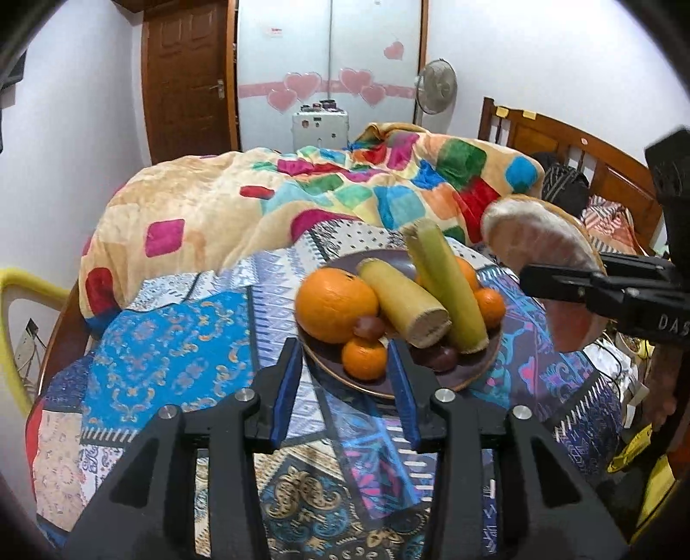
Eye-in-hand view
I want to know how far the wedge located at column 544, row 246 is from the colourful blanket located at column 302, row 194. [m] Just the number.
0.466
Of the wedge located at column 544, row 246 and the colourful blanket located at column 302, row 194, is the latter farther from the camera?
yes
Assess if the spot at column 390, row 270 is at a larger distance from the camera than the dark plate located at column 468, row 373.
yes
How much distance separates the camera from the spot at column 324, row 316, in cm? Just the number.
18.5
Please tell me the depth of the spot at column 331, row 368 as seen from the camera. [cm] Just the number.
18.6
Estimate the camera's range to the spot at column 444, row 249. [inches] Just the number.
7.5
